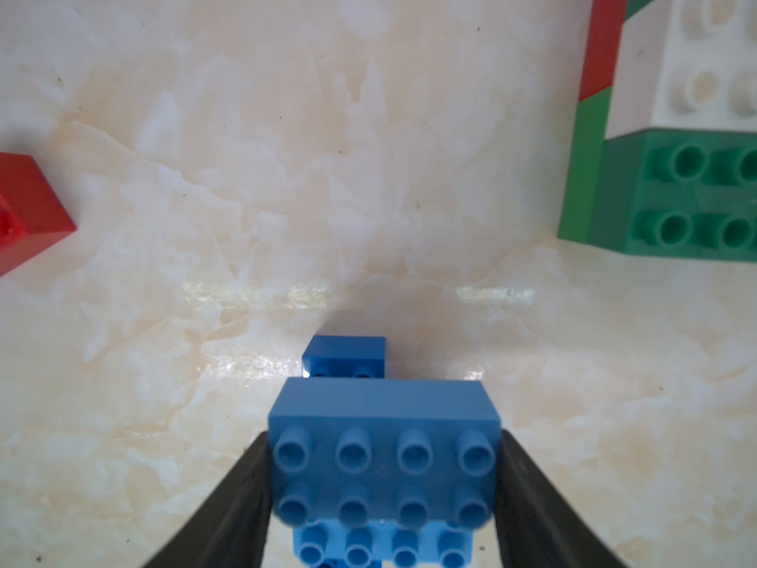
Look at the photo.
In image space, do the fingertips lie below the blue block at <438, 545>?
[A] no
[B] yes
[A] no
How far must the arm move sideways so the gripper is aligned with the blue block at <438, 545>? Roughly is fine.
16 millimetres right
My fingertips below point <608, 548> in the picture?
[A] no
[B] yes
[A] no
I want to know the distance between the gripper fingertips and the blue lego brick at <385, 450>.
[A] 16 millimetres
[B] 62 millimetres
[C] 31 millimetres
[A] 16 millimetres
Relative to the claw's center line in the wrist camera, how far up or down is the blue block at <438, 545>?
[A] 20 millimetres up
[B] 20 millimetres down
[B] 20 millimetres down
